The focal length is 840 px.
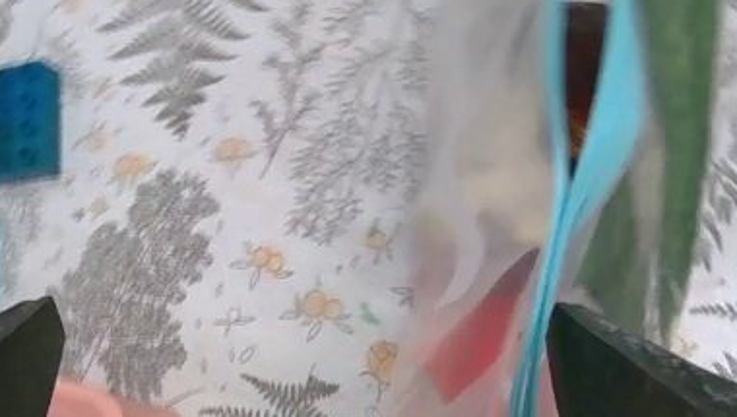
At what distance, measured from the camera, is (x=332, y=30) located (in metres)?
0.434

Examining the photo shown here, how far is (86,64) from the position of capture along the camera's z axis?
464mm

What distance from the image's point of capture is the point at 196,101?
442mm

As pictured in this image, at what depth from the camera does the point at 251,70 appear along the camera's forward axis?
43.9cm

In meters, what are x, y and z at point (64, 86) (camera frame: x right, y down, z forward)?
(-0.173, -0.070, 0.465)

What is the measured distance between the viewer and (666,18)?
24.4 centimetres

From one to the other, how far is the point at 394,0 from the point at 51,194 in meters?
0.214

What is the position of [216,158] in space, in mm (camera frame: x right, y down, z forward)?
(-80, -26, 432)

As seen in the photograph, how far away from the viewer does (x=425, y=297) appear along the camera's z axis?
38.1cm

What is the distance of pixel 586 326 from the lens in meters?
0.133

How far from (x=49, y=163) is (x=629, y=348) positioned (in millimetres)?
384

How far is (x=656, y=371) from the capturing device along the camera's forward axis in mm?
110

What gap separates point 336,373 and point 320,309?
31 mm

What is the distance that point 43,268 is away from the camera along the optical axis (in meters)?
0.441

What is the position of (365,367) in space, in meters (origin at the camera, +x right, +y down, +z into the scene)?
(-0.002, 0.074, 0.390)

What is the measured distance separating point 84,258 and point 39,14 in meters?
0.154

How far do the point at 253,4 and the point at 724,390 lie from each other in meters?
0.382

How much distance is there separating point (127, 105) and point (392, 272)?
17.7cm
